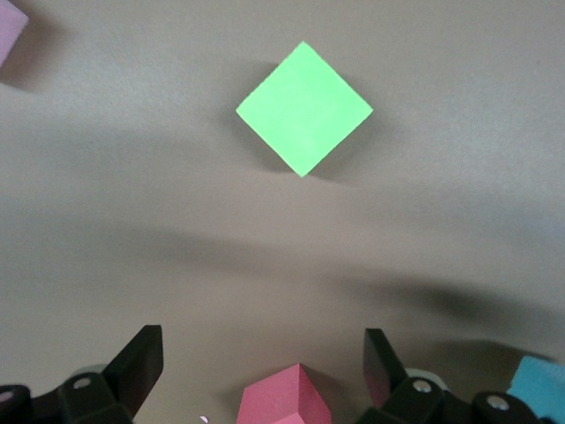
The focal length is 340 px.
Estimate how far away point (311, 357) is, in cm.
30.9
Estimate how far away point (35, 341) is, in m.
0.321
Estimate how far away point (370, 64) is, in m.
0.256
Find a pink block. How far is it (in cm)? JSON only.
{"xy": [285, 397], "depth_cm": 27.6}
